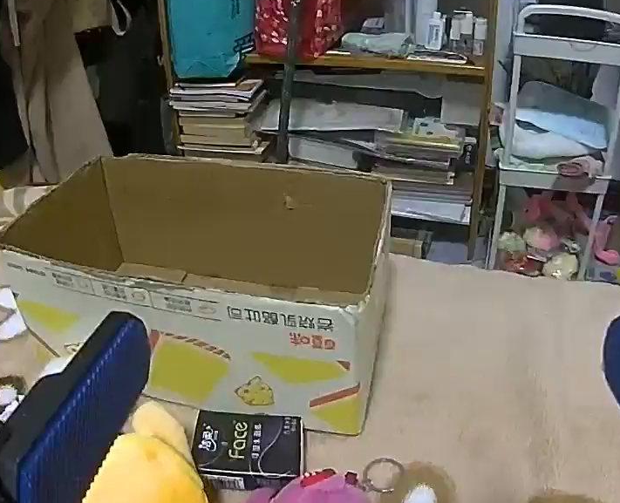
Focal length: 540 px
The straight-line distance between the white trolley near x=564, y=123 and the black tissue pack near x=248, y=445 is 31.5 inches.
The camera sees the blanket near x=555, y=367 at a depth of 14.2 inches.
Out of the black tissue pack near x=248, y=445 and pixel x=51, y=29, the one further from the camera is pixel x=51, y=29.
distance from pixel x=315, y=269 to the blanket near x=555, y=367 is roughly 8.0 inches
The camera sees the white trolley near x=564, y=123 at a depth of 33.4 inches.
